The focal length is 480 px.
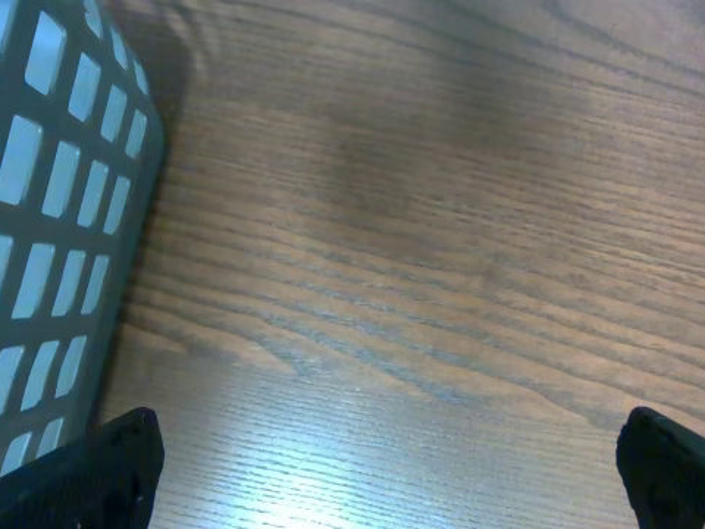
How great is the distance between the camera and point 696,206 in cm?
25.4

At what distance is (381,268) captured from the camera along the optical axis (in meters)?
0.262

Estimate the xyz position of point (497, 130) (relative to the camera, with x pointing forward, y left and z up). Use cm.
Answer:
(26.6, -8.3, 7.7)

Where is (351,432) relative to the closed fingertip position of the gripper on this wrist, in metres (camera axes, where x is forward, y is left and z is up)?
(0.159, 0.007, -0.056)

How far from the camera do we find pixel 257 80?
278 millimetres

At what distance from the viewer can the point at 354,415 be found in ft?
0.837

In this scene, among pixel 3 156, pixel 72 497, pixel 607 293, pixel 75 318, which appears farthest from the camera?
pixel 607 293

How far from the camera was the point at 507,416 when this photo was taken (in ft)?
0.819

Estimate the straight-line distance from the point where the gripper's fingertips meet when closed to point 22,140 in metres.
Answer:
0.140

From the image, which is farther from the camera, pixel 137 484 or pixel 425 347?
pixel 425 347

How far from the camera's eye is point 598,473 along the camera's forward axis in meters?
0.243

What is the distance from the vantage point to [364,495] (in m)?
0.250

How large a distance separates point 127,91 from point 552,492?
0.282 m

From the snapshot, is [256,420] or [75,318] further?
[256,420]

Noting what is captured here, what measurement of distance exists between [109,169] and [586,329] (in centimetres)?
24.5

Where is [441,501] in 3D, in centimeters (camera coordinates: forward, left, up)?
(24.7, -4.7, -12.5)

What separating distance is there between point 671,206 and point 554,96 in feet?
0.300

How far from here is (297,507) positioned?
252mm

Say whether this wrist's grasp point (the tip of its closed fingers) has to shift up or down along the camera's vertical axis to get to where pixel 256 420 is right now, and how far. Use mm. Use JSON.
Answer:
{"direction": "down", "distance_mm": 49}

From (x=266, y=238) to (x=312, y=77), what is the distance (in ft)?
0.317

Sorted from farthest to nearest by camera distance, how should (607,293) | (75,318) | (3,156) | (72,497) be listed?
(607,293)
(75,318)
(3,156)
(72,497)

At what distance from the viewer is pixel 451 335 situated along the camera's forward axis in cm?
25.6

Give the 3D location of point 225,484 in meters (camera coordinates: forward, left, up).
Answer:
(0.256, 0.067, -0.116)

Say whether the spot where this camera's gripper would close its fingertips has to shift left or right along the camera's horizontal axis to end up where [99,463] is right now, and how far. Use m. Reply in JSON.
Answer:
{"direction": "left", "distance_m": 0.048}

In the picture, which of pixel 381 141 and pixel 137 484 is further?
pixel 381 141

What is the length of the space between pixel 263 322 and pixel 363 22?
18.1 centimetres

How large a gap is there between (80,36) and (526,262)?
0.222 meters
